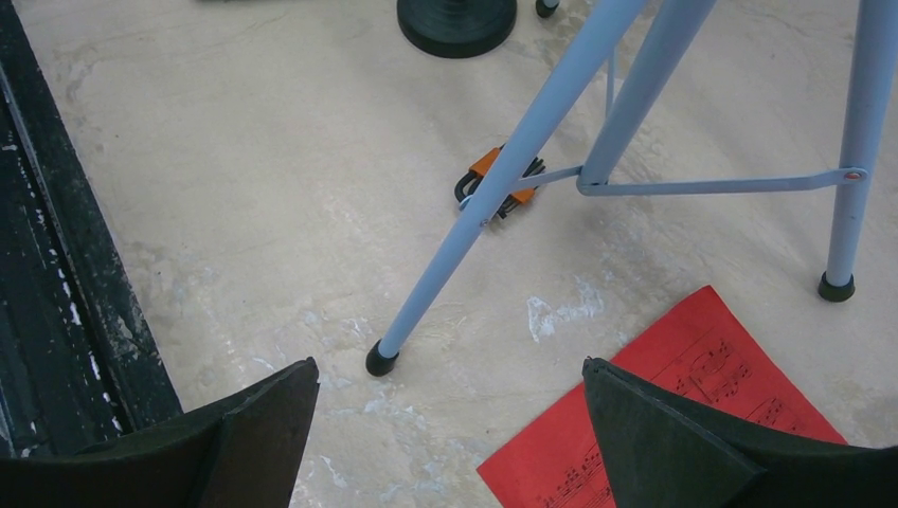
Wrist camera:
How far must the end effector move forward until its tips are level with the round-base mic holder at (x=456, y=29)?
A. 22 inches B. 14 inches
B.
The red music sheet at (x=697, y=354) - right of the hand or not?
A. No B. Yes
B.
How far forward until the jaws are level with the red music sheet at (x=697, y=354)?
A. 13 inches B. 8 inches C. 4 inches
C.
